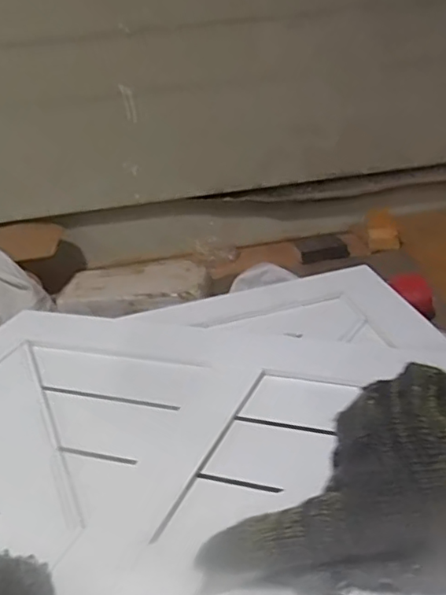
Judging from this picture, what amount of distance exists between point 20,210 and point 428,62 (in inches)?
37.73

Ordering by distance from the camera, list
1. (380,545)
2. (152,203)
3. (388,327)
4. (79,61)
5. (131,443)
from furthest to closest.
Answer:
1. (152,203)
2. (79,61)
3. (388,327)
4. (131,443)
5. (380,545)

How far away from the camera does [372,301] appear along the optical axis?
0.456 m

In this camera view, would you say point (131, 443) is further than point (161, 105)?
No

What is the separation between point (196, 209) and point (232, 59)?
310 millimetres

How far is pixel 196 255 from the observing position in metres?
1.200

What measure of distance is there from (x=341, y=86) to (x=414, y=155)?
266mm

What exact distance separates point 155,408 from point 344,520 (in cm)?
17.9

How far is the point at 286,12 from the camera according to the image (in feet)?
4.088

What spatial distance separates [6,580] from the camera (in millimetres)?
223

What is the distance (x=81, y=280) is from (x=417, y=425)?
32.64 inches

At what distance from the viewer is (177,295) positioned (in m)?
0.891

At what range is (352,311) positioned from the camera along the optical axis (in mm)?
447

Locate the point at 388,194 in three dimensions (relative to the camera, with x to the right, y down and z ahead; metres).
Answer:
(0.379, -0.229, 1.300)

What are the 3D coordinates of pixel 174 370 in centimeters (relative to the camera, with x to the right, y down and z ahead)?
(-3.2, 5.1, 38.3)

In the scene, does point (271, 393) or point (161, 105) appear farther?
point (161, 105)

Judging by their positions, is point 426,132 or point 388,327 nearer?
point 388,327

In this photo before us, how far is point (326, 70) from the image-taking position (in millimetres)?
1344

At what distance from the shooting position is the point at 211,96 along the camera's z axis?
1.287m

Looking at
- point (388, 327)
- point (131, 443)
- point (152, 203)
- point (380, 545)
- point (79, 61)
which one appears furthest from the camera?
point (152, 203)

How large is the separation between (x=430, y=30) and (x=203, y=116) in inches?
20.70

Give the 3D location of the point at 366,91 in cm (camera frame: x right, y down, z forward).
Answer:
(34.1, -47.0, 138.5)

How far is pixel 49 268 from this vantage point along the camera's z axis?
135.9 cm
